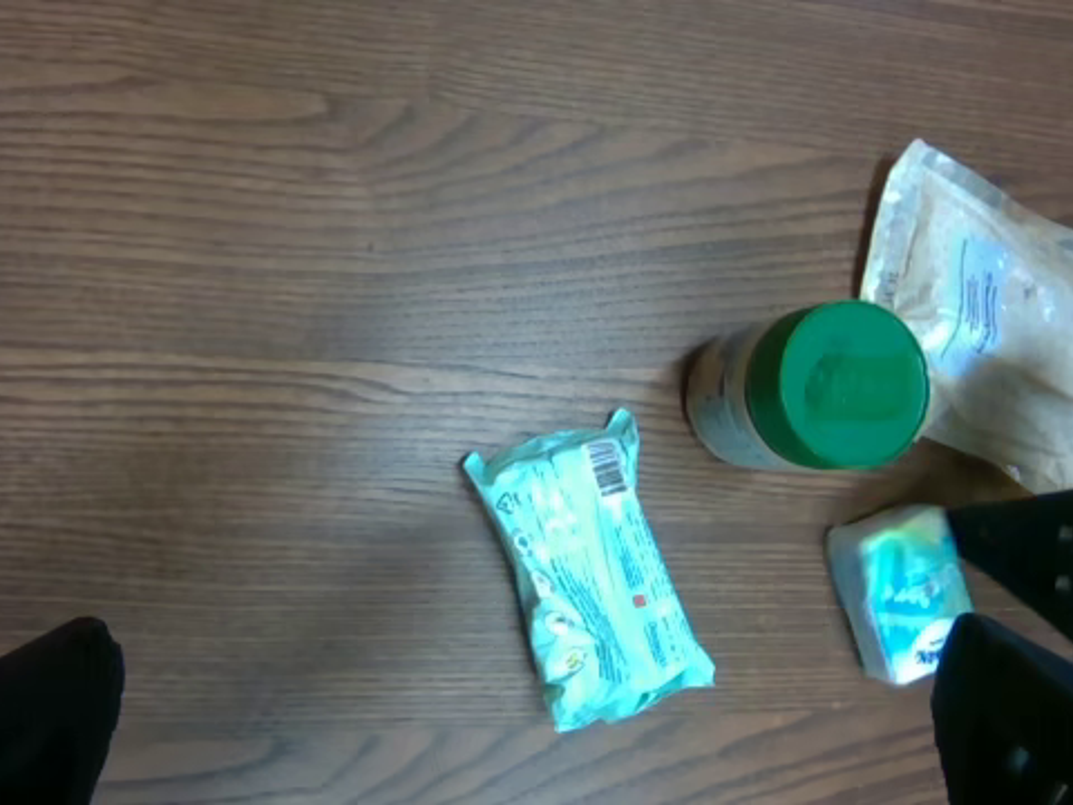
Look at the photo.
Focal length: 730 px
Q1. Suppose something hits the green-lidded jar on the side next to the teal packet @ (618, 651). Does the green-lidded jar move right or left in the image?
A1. Right

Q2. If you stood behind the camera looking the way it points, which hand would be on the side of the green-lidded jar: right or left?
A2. Right

